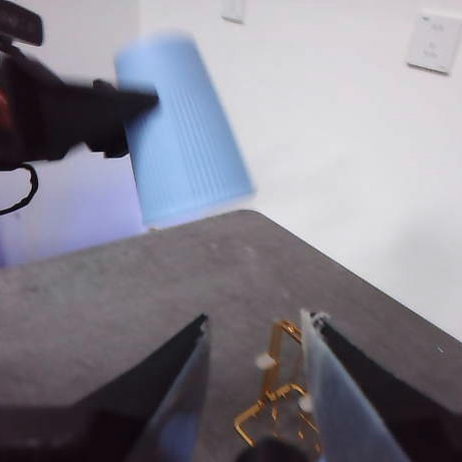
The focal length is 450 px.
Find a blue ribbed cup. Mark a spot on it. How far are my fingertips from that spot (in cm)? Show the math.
Where the fingertips would meet: pixel (264, 324), depth ≈ 13.4 cm
Blue ribbed cup: pixel (190, 170), depth ≈ 26.0 cm
Ahead = object depth - fingertip depth = 26.0 - 13.4 = 12.6 cm
Right of the fingertips ≈ -4.3 cm
Down from the fingertips ≈ -6.5 cm
Straight-line distance = sqrt(ahead^2 + right^2 + down^2) = sqrt(12.6^2 + (-4.3)^2 + (-6.5)^2) = 14.8 cm
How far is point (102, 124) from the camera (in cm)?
27.3
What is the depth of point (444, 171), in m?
0.817
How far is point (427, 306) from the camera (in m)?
0.916
